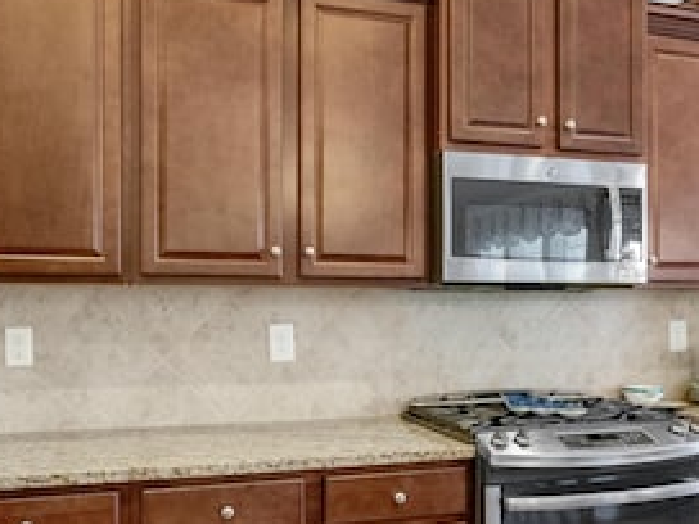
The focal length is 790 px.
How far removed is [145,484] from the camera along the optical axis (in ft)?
6.58

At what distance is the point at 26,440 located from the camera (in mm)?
2393

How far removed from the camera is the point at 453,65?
2.54 metres

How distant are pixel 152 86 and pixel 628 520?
75.8 inches

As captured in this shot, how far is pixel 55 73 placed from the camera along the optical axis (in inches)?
89.2

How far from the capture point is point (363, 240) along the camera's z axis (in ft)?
8.29

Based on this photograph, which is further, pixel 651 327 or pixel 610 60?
pixel 651 327

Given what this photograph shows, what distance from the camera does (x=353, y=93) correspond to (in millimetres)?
2544

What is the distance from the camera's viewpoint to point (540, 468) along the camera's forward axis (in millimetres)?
2215

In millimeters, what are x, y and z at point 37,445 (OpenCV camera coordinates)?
(-906, 539, 2297)

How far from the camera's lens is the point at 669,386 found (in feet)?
10.6

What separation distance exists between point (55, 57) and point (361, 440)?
4.60 feet

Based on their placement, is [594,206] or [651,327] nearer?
[594,206]

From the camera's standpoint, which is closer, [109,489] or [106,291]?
[109,489]

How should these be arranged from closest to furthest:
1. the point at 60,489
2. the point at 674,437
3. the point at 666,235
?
the point at 60,489 → the point at 674,437 → the point at 666,235

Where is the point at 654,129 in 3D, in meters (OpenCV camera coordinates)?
(1.14, -0.49, 2.93)

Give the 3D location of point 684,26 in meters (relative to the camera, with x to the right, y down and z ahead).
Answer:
(1.27, -0.88, 2.98)

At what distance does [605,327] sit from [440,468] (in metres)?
1.27

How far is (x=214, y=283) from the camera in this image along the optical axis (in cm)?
242

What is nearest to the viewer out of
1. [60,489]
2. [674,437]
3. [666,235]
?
[60,489]

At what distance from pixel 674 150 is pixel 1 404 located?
2530mm

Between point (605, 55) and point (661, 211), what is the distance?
0.64 meters

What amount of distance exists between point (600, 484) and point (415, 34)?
5.01ft
